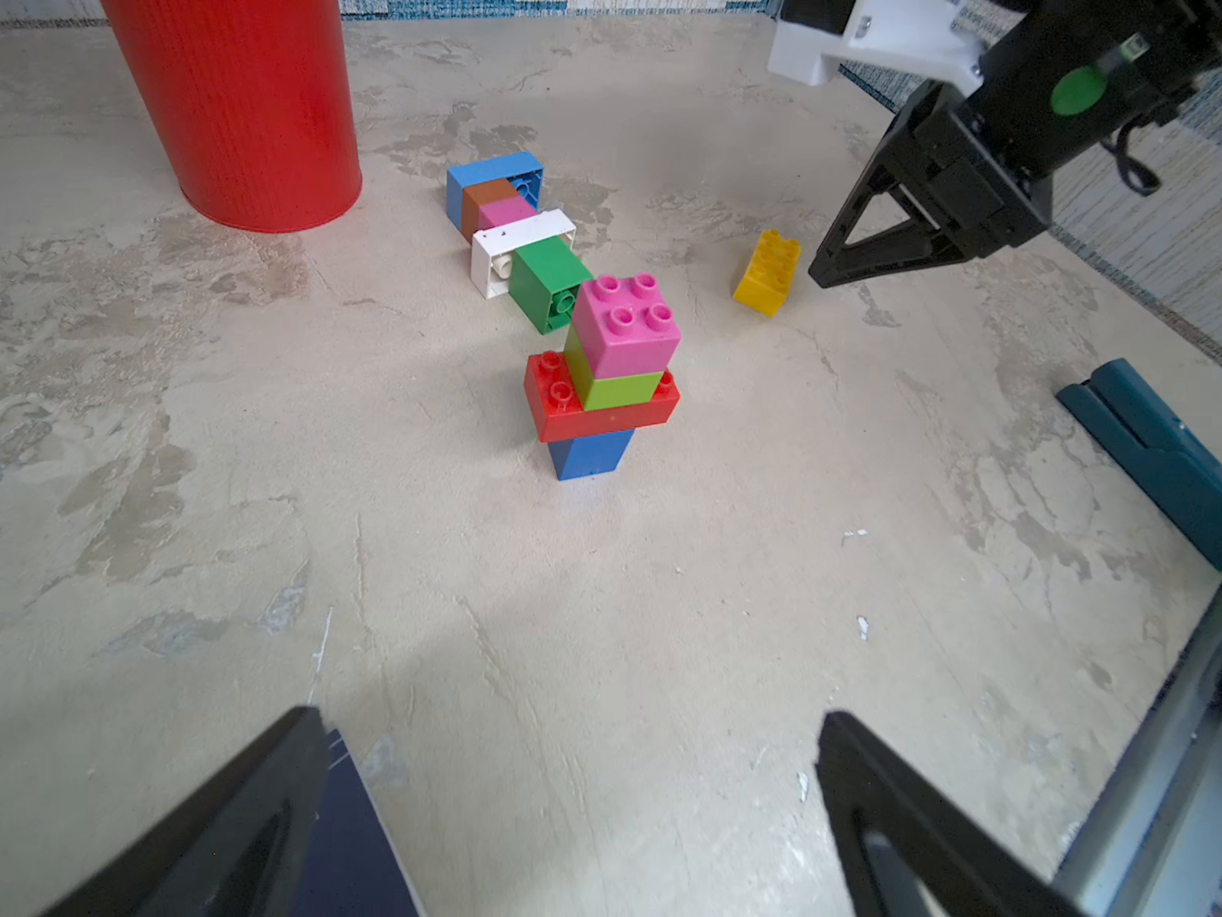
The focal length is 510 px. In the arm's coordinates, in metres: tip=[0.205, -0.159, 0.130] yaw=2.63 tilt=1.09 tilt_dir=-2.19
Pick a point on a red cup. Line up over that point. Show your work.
Red cup: pixel (240, 103)
Spot straight below the gripper: (520, 784)
Gap right in the picture ~ -0.164 m
Gap up in the picture ~ 0.264 m
Picture right, in the arm's axes = (cos(yaw), sin(yaw)) = (cos(2.63), sin(2.63)) = (-0.872, 0.490)
Picture up, in the arm's axes = (-sin(yaw), cos(yaw)) = (-0.490, -0.872)
Move = gap right * picture right + gap up * picture up = -0.164 * (-0.872, 0.490) + 0.264 * (-0.490, -0.872) = (0.014, -0.311) m
Goal = tip + move = (0.205, -0.159) + (0.014, -0.311) = (0.219, -0.470) m
Distance to move = sqrt(0.014**2 + (-0.311)**2) = 0.311 m
Lined up to begin with (within 0.02 m)? 0.311 >= 0.02, so no
